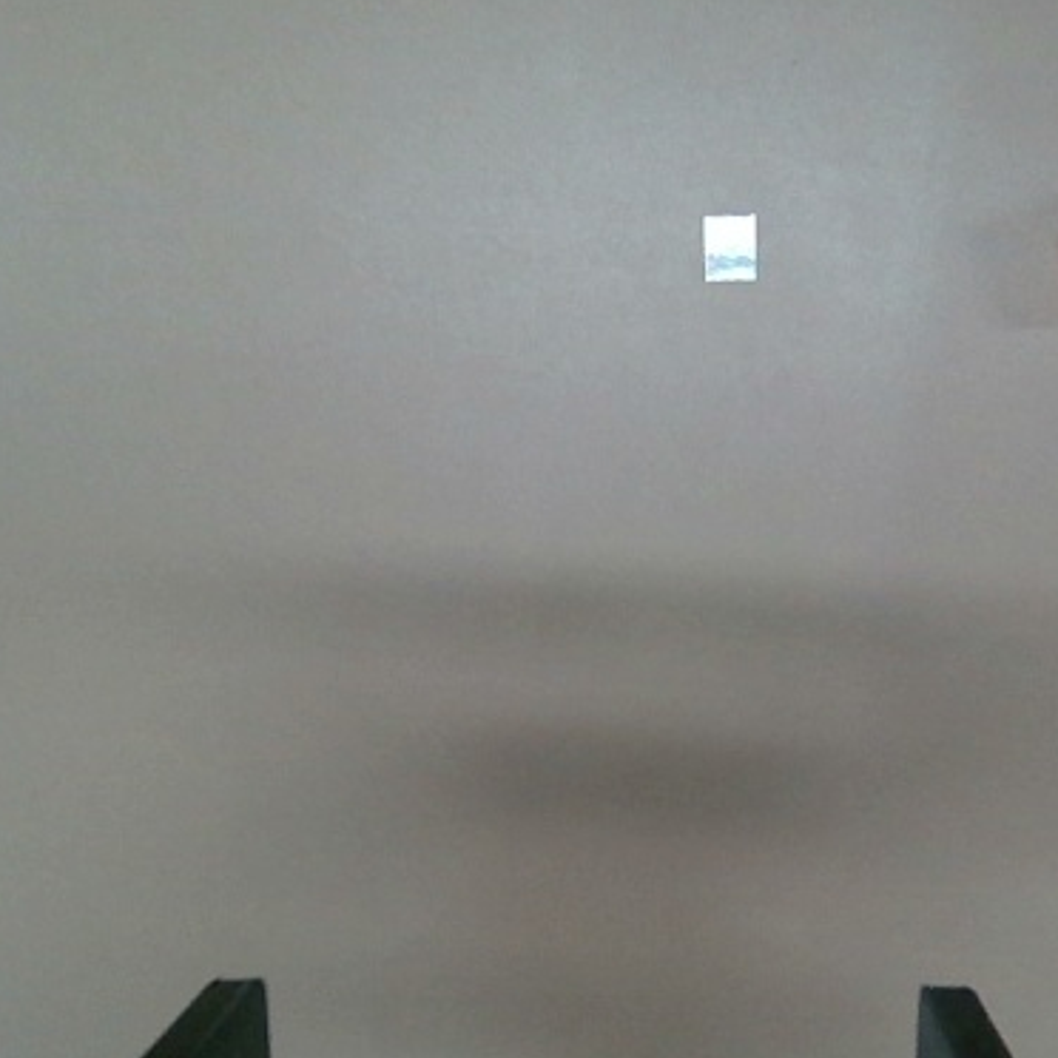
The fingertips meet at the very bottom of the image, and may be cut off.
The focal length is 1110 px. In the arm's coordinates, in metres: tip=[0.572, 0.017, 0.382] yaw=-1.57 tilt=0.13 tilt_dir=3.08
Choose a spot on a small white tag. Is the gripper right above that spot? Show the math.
Small white tag: pixel (732, 254)
Going straight down, the gripper lands at: (650, 549)
Error right in the image ~ 0.042 m
Error up in the image ~ 0.140 m
Image right, in the arm's axes = (cos(yaw), sin(yaw)) = (cos(-1.57), sin(-1.57)) = (0.001, -1.000)
Image up, in the arm's axes = (-sin(yaw), cos(yaw)) = (1.000, 0.001)
Move = error right * image right + error up * image up = 0.042 * (0.001, -1.000) + 0.140 * (1.000, 0.001) = (0.140, -0.042) m
Target = tip + move = (0.572, 0.017) + (0.140, -0.042) = (0.712, -0.025) m
Distance to move = sqrt(0.140**2 + (-0.042)**2) = 0.146 m
Lined up (within 0.02 m)? 0.146 >= 0.02, so no
